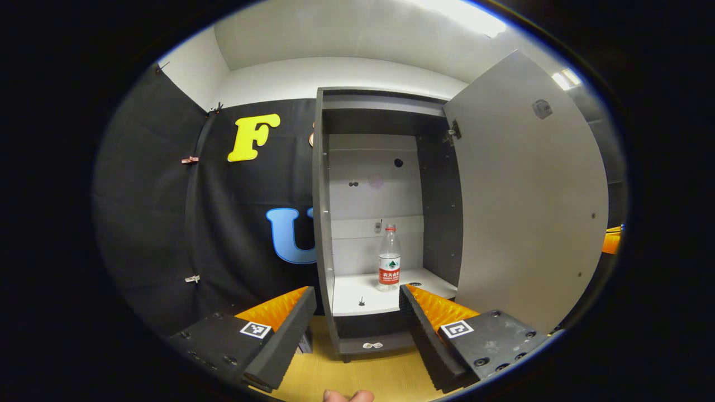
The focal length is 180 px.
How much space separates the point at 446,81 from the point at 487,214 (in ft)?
4.955

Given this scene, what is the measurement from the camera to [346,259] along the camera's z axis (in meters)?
0.622

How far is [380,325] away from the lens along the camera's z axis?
0.501 m

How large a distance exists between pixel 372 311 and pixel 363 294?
0.100 metres

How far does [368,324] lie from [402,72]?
5.602 feet

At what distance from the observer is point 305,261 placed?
0.751m

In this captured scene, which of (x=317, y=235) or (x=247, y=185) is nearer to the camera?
(x=317, y=235)

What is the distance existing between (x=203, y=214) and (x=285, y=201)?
0.477 meters

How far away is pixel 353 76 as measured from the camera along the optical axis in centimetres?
90.7

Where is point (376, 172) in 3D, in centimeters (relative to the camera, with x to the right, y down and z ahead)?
(7.5, -13.1, 64.6)

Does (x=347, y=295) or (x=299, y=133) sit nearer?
(x=347, y=295)

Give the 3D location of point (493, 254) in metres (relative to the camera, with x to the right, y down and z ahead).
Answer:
(0.285, 0.120, 0.276)

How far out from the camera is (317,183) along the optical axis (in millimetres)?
340

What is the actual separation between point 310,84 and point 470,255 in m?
1.265

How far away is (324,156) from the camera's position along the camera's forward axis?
433 millimetres

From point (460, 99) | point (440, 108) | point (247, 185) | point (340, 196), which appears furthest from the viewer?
point (247, 185)

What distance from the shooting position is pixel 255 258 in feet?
2.362

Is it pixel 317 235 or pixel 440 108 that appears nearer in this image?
pixel 317 235

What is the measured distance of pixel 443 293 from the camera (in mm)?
392

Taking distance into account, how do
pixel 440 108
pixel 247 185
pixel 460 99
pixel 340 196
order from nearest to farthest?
pixel 460 99, pixel 440 108, pixel 340 196, pixel 247 185

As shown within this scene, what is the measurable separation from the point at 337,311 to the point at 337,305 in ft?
0.120

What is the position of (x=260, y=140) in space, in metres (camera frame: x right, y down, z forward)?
(-0.493, -0.363, 0.767)

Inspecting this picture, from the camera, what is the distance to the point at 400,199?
649 millimetres
